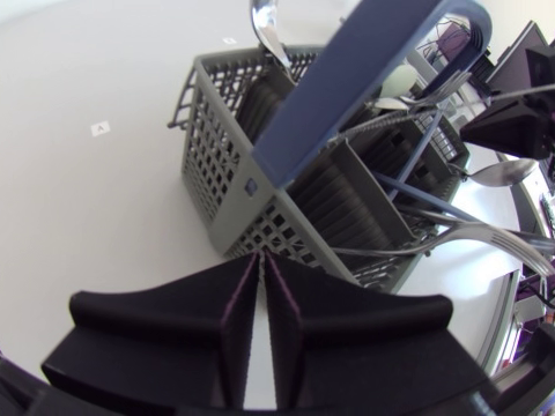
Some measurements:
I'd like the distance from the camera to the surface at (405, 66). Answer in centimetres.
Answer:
approx. 18.3 centimetres
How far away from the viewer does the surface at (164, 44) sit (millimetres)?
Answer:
approx. 276 millimetres
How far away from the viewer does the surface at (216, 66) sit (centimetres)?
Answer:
approx. 12.5 centimetres
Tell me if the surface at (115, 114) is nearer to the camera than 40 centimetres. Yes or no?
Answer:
yes
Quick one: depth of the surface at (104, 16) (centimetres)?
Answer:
approx. 26.0 centimetres
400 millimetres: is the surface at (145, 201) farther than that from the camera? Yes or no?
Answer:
no
